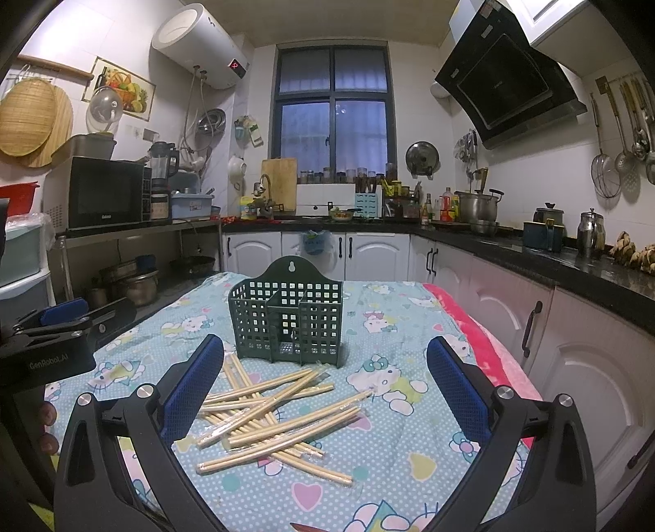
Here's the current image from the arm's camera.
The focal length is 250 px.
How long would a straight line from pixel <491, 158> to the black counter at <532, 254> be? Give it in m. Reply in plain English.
Around 1.29 m.
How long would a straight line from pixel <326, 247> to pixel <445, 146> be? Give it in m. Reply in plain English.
Around 1.42 m.
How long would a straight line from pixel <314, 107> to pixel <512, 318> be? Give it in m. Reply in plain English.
Around 2.35 m.
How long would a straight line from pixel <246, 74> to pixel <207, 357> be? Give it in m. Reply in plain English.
Around 2.58 m.
